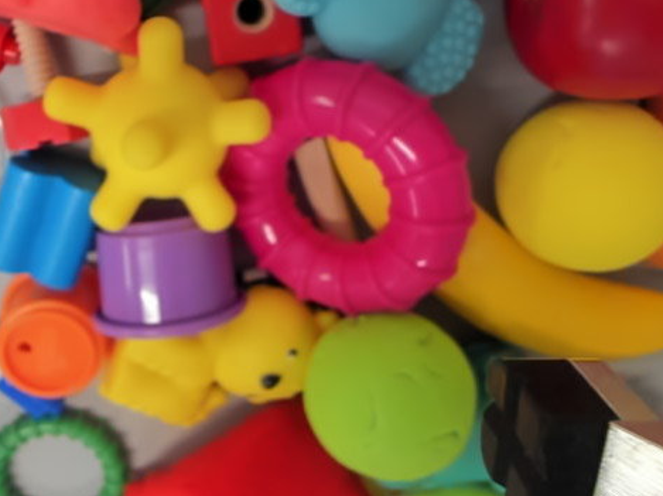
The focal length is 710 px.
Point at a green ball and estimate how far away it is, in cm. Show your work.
Position in the image: (390, 390)
Endpoints: (304, 397), (475, 397)
Apparent size = 475 - 304 = 171 px
Actual size ≈ 5.9 cm
Depth = focal length · actual size / apparent size = 710 · 5.9 / 171 = 24.5 cm
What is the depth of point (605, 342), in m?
0.27
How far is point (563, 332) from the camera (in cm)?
26.9
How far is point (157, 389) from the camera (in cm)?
27.8
